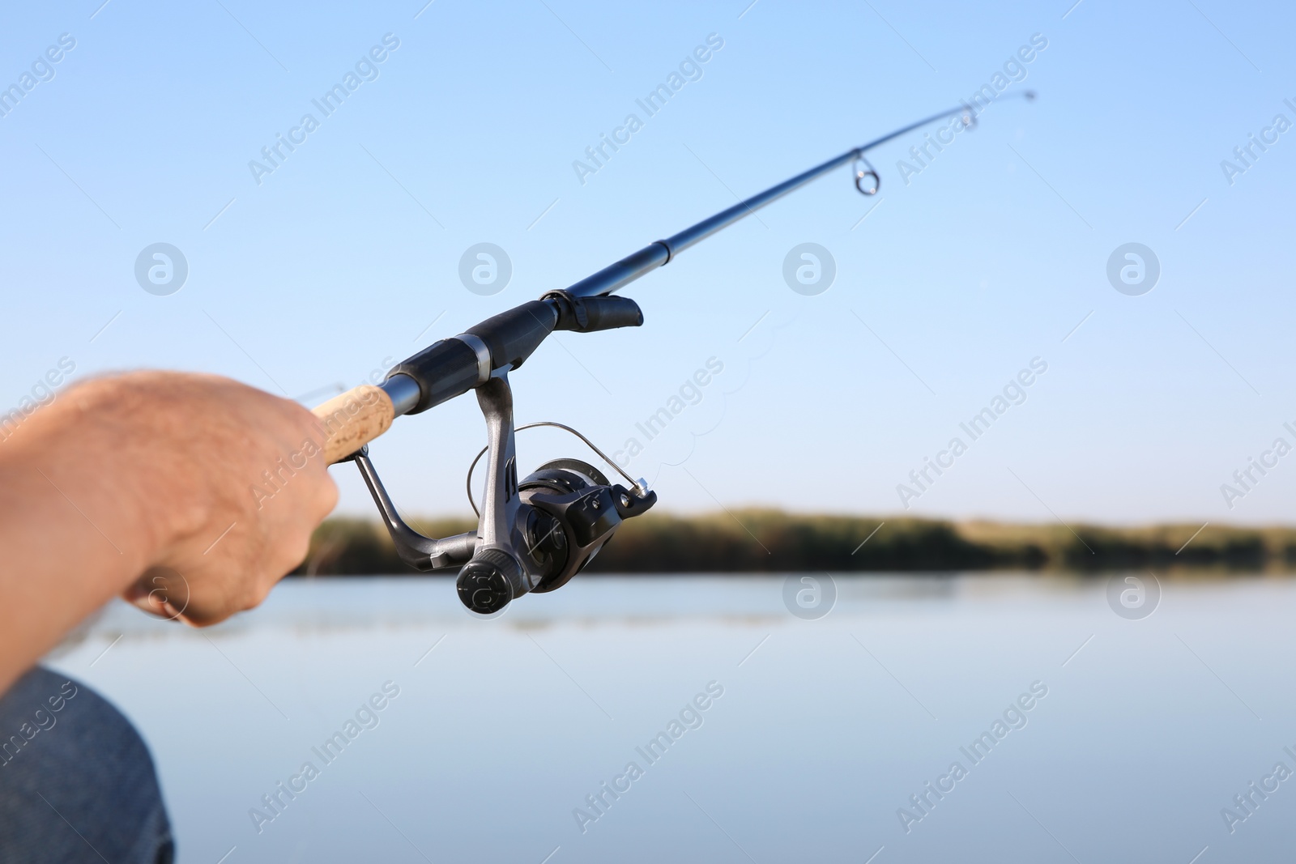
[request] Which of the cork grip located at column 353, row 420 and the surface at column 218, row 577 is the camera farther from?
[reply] The cork grip located at column 353, row 420
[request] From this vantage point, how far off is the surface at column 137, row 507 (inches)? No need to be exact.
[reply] 19 inches
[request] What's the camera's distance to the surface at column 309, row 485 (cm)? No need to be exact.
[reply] 55 centimeters
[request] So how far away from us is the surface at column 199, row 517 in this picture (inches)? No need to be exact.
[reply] 20 inches
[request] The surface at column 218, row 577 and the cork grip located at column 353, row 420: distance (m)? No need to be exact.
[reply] 0.23 meters
